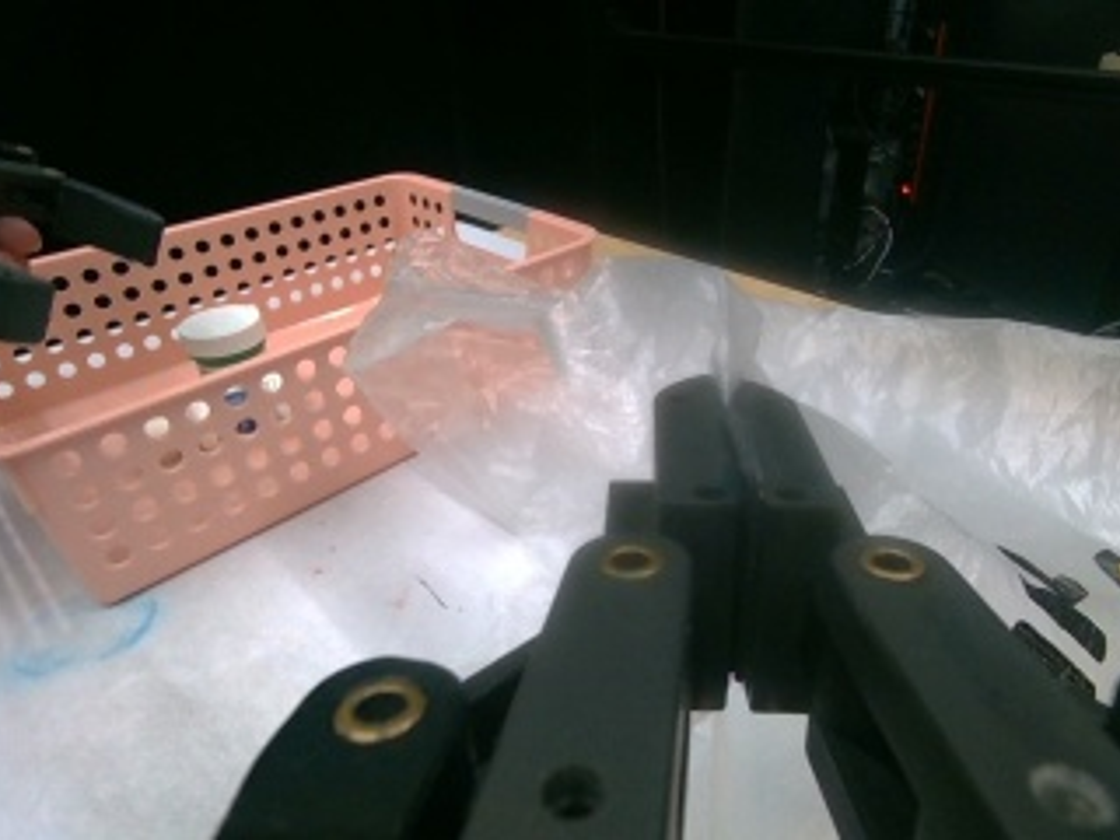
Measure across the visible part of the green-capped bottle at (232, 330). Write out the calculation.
Real span ≈ 3.7 cm
Edge pixels: (191, 351), (259, 317)
Span in pixels = √((259 - 191)² + (351 - 317)²) = 76 px
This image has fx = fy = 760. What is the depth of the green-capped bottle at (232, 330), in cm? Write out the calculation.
Depth = focal length × real span / span in pixels = 760 × 3.7 / 76 = 37.0 cm
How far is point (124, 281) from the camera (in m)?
0.442
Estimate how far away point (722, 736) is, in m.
0.240
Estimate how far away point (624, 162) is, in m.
1.526
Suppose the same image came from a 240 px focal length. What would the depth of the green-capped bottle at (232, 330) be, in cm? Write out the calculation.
Depth = focal length × real span / span in pixels = 240 × 3.7 / 76 = 11.7 cm
